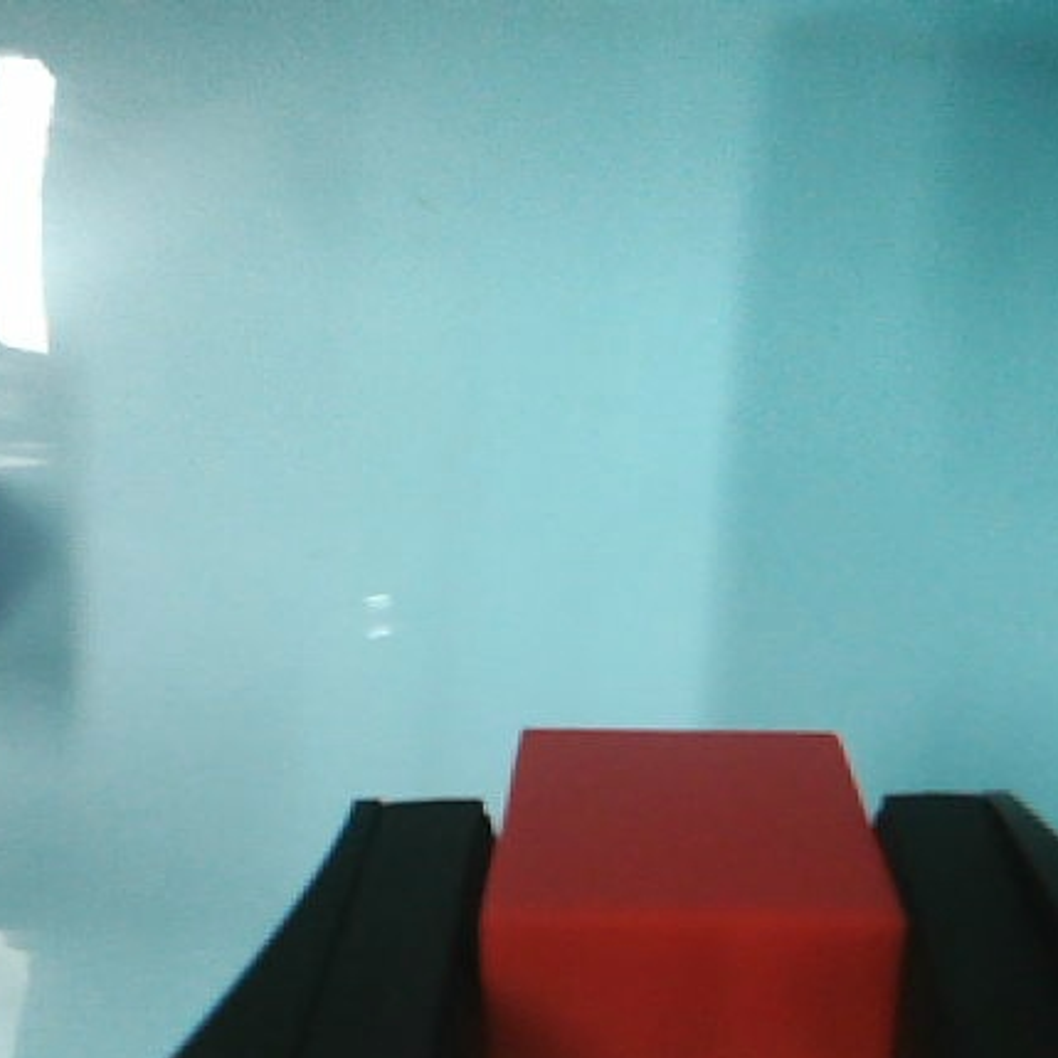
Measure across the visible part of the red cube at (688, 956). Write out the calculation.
Real size ≈ 3.2 cm
Edge pixels: (482, 956), (898, 956)
Size in the image = 898 - 482 = 416 px
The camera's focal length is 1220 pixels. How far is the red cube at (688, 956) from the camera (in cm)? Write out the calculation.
Distance = focal length · real size / size in the image = 1220 · 3.2 / 416 = 9.4 cm
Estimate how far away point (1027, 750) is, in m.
0.23
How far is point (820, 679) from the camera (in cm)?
22.8
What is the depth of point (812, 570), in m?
0.23
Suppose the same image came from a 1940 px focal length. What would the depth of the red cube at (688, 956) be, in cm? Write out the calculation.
Distance = focal length · real size / size in the image = 1940 · 3.2 / 416 = 14.9 cm
